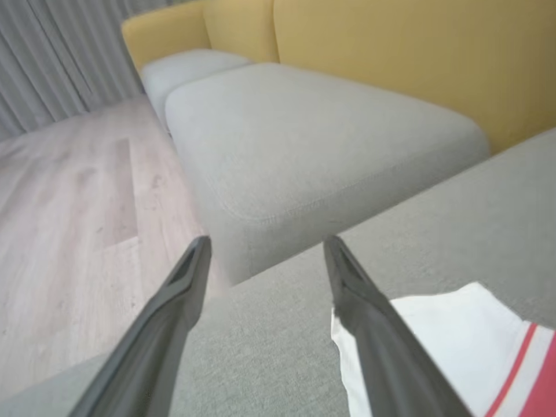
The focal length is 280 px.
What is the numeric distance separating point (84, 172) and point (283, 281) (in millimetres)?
1730

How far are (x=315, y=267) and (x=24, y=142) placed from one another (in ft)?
10.380

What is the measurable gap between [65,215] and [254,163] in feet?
3.758

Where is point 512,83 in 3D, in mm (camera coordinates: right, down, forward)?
(457, -243, 559)

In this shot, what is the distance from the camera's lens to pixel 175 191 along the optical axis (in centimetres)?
122.3

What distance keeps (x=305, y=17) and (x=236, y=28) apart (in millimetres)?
754

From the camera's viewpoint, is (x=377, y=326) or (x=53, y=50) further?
(x=53, y=50)

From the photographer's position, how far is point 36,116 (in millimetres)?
2653

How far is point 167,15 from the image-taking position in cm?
211.4

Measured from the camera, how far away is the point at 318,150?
1.741ft

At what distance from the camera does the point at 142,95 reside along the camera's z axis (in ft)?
9.594

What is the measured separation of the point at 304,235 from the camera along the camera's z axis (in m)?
0.454

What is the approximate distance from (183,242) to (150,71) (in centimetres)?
145.6

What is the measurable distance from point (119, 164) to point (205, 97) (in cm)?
91.3

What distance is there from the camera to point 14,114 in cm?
256.0

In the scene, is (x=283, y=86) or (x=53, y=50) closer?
(x=283, y=86)

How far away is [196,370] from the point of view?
23.0cm

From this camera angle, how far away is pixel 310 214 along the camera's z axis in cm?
45.4

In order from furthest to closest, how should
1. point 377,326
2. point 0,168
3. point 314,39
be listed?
point 0,168, point 314,39, point 377,326

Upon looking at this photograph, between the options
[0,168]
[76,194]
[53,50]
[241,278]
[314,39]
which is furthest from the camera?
[53,50]

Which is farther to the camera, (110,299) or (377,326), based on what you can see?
(110,299)

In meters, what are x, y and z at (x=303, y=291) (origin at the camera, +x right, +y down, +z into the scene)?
(0.025, 0.082, 0.279)

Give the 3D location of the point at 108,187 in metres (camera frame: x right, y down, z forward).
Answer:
(-0.841, -0.103, 1.359)
